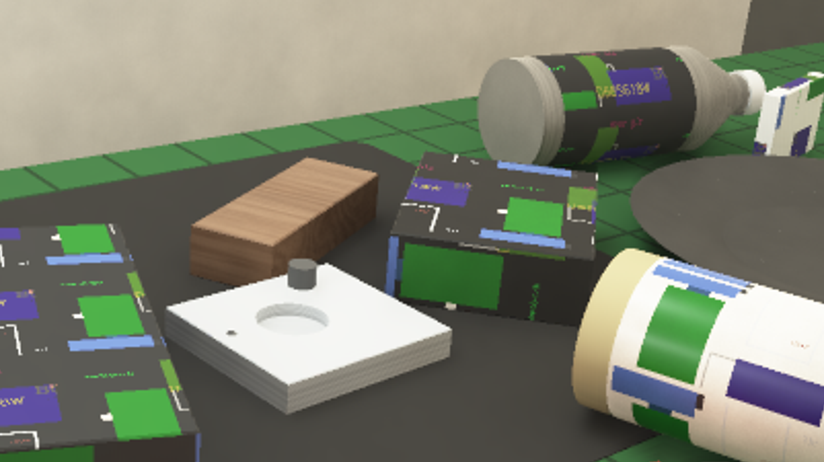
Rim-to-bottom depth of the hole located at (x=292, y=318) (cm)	0.6
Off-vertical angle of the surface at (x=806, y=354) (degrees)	48
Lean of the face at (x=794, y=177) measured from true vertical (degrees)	76
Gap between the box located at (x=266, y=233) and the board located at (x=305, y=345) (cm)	0.8
